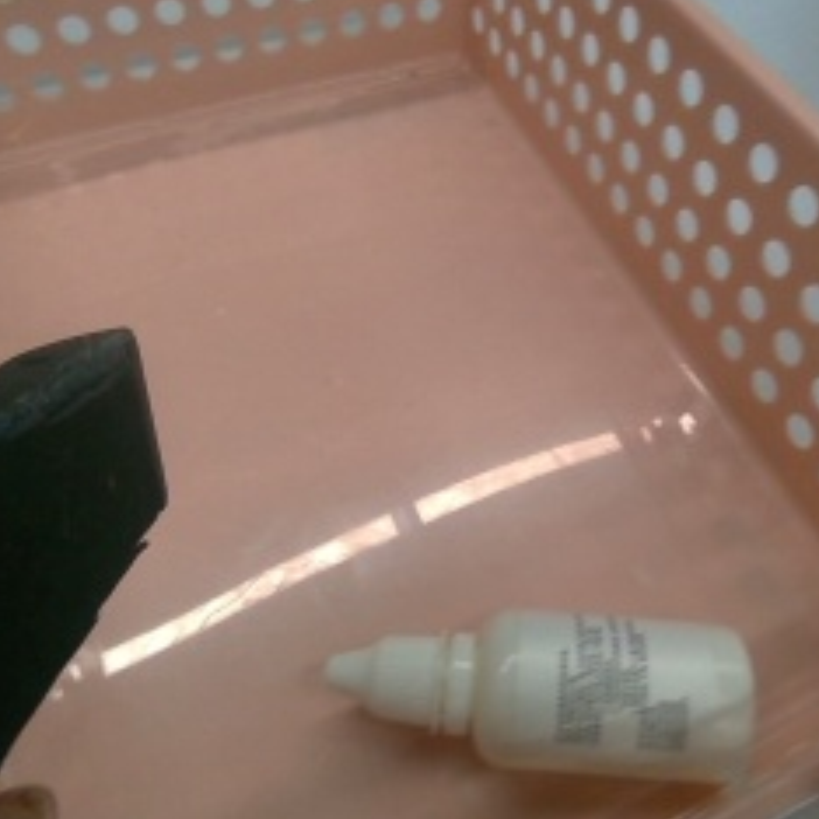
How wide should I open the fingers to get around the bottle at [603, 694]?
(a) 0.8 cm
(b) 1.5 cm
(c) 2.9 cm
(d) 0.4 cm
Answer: (c) 2.9 cm
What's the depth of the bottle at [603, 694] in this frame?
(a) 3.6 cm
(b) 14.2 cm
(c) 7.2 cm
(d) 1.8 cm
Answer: (b) 14.2 cm
